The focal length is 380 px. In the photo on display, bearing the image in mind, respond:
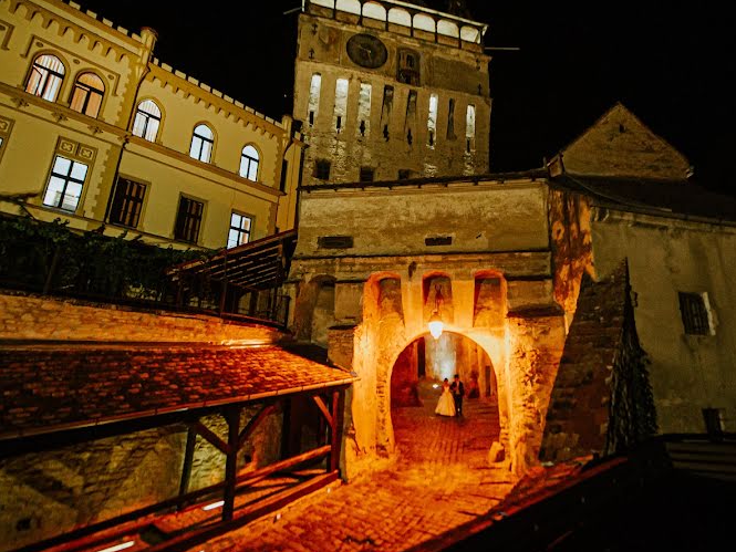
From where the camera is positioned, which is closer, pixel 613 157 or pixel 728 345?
pixel 728 345

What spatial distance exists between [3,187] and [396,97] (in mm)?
20176

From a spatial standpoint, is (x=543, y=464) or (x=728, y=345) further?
(x=728, y=345)

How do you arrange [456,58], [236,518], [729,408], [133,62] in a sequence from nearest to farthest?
[236,518], [729,408], [133,62], [456,58]

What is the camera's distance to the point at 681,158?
1604 centimetres

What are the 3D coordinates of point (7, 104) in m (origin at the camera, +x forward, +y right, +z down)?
(14.32, -12.90, -6.21)

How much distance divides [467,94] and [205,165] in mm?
17817

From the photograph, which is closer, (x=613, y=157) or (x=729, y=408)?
(x=729, y=408)

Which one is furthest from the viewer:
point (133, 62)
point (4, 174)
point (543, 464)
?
point (133, 62)

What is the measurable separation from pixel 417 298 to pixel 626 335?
548 centimetres

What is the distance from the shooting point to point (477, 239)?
11.5 metres

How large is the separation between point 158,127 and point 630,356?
19.8m

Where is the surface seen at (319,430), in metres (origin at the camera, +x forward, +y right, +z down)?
(12.33, -1.51, 4.93)

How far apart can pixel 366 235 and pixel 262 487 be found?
7.55 metres

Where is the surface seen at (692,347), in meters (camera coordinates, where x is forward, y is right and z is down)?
(9.31, 8.41, 1.84)

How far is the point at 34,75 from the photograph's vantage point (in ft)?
49.3

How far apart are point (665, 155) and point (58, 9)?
85.2 ft

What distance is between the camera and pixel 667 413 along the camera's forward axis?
8802 mm

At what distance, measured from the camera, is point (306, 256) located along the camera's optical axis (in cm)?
1232

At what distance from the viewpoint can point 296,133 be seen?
72.6 ft

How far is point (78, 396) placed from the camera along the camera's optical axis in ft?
20.5

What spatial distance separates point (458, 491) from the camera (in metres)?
9.28

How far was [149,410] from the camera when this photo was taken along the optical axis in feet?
20.4
